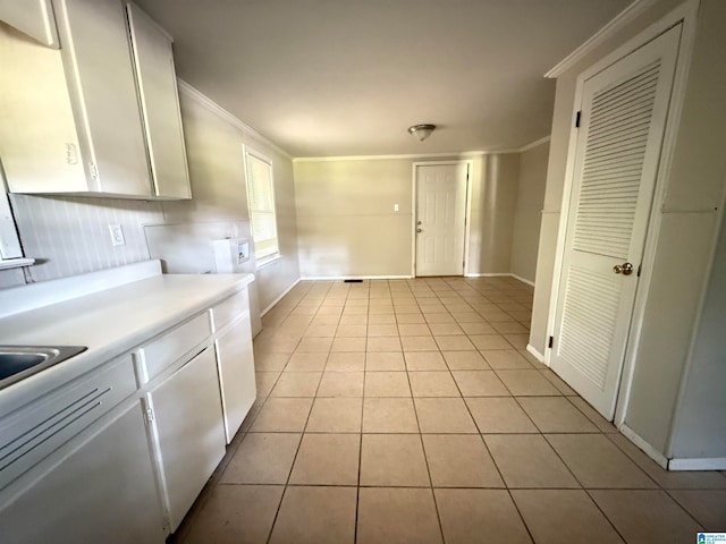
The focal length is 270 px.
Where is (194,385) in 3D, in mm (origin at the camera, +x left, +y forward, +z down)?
(713, 1159, 483)

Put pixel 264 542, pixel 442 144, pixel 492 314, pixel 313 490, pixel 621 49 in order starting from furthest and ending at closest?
pixel 442 144 → pixel 492 314 → pixel 621 49 → pixel 313 490 → pixel 264 542

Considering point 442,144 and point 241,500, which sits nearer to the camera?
point 241,500

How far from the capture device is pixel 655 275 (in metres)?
1.35

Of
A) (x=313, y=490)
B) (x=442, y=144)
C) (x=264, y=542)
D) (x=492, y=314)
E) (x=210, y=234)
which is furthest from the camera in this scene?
(x=442, y=144)

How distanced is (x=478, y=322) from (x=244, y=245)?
2625 millimetres

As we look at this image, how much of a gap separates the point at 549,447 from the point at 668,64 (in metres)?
1.97

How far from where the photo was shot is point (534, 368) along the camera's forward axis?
2.19 meters

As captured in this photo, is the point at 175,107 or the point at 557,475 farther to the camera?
the point at 175,107

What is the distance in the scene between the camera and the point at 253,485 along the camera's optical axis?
1.32 meters

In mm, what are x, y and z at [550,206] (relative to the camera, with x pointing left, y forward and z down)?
(-1465, 2137, -509)

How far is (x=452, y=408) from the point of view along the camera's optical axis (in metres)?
1.79

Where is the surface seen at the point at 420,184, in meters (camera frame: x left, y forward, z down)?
(-1.02, 4.89, -1.57)

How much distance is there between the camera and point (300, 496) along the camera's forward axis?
126cm

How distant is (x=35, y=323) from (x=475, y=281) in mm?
5013

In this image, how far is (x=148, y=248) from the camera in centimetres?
173

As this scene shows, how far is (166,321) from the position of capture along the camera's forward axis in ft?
3.23

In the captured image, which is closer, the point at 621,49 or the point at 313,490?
the point at 313,490

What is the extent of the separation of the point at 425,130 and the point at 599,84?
169 cm

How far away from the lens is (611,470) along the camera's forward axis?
4.42 ft

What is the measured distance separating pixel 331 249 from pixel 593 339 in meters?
4.11

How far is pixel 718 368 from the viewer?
4.01 ft

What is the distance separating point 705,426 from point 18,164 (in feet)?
10.4
